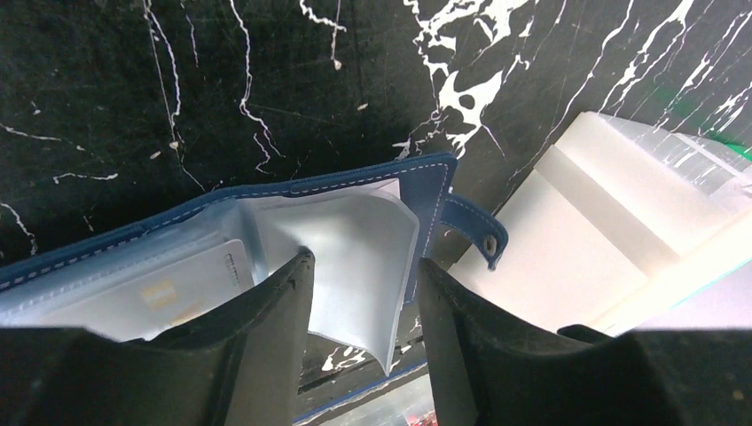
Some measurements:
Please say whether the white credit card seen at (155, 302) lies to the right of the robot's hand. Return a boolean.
false
